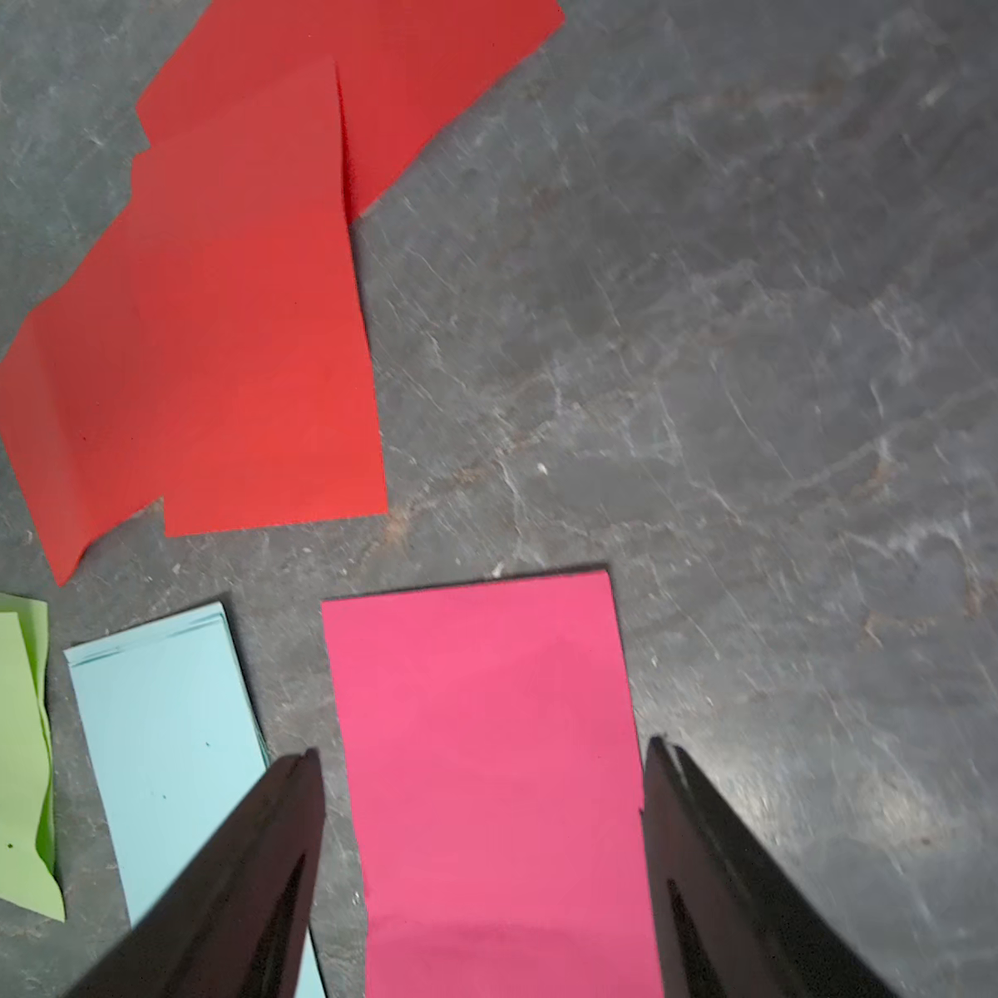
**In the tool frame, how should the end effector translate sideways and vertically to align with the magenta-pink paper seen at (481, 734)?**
3 mm to the right, 123 mm down.

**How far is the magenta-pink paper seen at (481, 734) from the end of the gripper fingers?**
171 mm.

